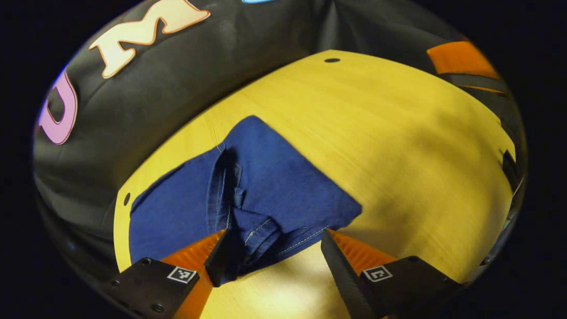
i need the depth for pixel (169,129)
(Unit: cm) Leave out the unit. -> 41.6
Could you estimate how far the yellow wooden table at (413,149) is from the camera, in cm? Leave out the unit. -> 15.7
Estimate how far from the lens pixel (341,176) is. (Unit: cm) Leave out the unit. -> 17.4
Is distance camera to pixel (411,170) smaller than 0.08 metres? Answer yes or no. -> No
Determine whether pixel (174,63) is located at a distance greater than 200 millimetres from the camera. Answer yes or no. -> Yes
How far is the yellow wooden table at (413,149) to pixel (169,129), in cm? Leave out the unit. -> 57.7
